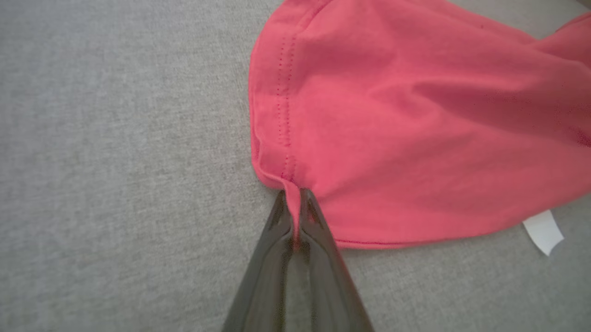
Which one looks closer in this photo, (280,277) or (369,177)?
(280,277)

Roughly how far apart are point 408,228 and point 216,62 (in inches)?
5.01

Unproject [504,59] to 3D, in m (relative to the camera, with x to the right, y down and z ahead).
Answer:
(0.108, -0.061, 0.111)

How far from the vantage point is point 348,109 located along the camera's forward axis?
0.107 metres

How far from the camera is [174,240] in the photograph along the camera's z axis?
8.4 centimetres

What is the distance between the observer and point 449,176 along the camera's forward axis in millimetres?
108

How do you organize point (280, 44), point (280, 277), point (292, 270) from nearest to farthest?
point (280, 277) < point (292, 270) < point (280, 44)

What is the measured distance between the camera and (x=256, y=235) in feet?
0.296

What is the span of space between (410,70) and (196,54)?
0.373 feet

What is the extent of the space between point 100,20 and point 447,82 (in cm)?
19.0

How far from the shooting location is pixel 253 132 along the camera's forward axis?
4.09 inches

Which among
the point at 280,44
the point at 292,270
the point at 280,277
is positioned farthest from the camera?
the point at 280,44

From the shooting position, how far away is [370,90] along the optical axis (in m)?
0.115

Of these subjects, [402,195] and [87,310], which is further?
[402,195]

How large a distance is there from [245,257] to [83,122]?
0.091 m

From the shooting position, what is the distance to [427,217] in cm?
10.6

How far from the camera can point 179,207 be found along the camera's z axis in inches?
3.48

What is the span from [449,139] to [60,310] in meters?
0.169

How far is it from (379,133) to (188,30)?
0.394 ft

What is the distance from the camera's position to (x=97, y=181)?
8.6cm

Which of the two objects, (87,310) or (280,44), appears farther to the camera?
(280,44)

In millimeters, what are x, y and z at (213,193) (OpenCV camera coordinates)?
(-34, 7, 93)

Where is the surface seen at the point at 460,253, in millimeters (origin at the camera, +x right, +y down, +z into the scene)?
(79, 37, 106)
